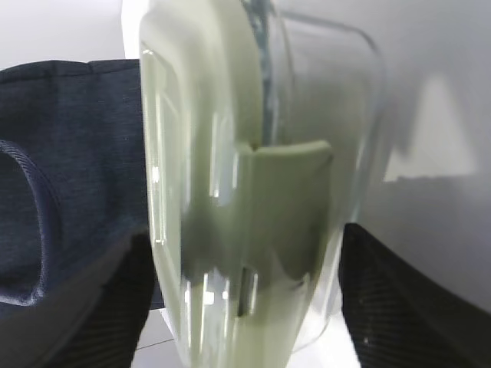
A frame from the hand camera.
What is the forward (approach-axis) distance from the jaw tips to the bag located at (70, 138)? 20.6 centimetres along the approach axis.
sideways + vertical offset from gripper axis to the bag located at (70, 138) Shift 14.2 centimetres to the left and 3.5 centimetres down.
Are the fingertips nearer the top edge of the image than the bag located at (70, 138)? No.
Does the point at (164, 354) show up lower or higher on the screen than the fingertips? In the frame, the point at (164, 354) appears lower than the fingertips.
